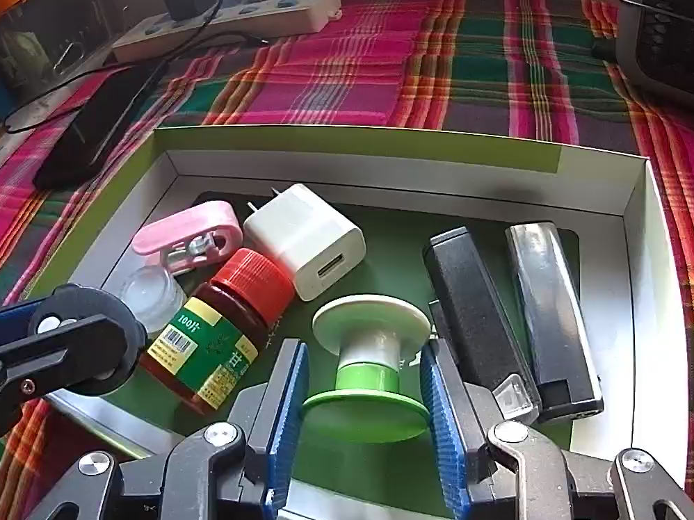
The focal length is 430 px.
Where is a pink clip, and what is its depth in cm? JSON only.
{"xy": [190, 230], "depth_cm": 16.7}
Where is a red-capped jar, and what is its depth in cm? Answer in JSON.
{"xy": [218, 334], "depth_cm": 12.8}
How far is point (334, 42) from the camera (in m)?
0.306
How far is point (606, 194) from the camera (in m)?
0.156
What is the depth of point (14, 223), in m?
0.247
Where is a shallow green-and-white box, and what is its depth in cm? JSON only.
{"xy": [638, 265], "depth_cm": 13.8}
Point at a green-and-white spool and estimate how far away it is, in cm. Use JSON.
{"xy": [370, 362], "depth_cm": 10.6}
